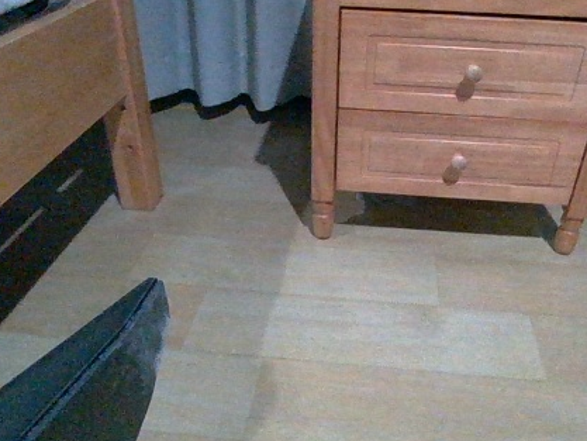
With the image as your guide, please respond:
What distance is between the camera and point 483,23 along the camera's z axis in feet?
2.310

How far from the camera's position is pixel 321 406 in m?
0.686

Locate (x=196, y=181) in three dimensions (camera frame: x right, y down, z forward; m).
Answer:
(-0.192, -0.080, 1.140)

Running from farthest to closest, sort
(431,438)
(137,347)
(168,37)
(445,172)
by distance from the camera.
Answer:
(168,37)
(445,172)
(431,438)
(137,347)

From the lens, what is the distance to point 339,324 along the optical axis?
79.9cm

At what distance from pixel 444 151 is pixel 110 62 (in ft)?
1.612

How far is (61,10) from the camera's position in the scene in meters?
0.708

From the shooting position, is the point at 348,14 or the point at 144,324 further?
the point at 348,14

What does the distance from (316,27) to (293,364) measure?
0.441 m

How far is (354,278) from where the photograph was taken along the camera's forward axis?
885mm

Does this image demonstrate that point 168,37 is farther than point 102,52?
Yes

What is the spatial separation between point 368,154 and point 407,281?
20.8 centimetres

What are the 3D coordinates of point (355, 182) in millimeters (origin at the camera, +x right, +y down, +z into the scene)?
(97, -59, 866)

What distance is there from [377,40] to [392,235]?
1.190 ft

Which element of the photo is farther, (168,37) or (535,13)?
(168,37)

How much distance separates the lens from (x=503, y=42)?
71.5 cm

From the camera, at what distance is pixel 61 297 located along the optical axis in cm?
84.3

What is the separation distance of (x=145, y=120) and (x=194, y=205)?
210mm

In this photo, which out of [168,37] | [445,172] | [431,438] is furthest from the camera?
[168,37]

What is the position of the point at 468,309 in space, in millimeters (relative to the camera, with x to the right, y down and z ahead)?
(256, 130, 813)

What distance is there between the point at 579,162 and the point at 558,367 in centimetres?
29.3

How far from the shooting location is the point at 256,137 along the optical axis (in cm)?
128.8

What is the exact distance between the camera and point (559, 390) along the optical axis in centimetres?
68.5
